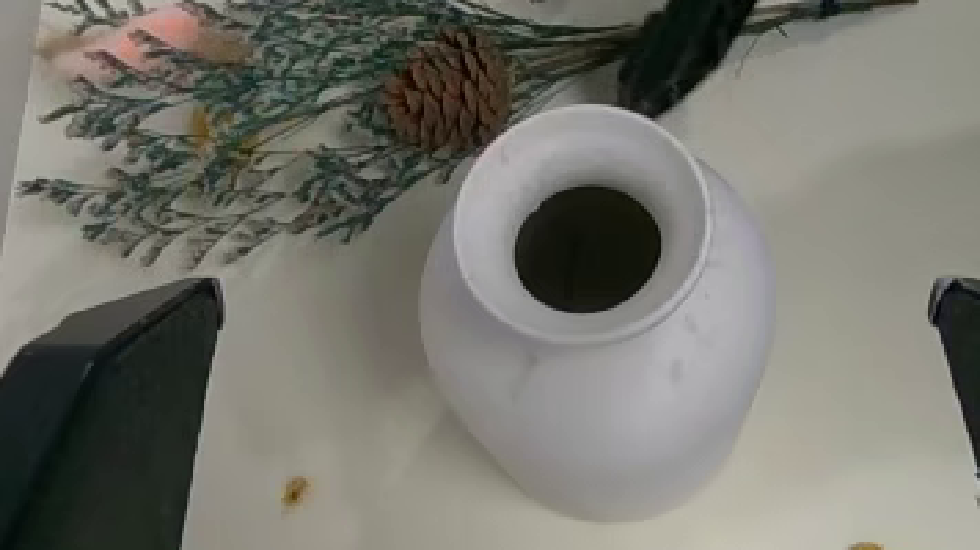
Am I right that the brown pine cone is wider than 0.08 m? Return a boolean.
false
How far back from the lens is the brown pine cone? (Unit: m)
In this image, the depth of the brown pine cone is roughly 0.322 m.
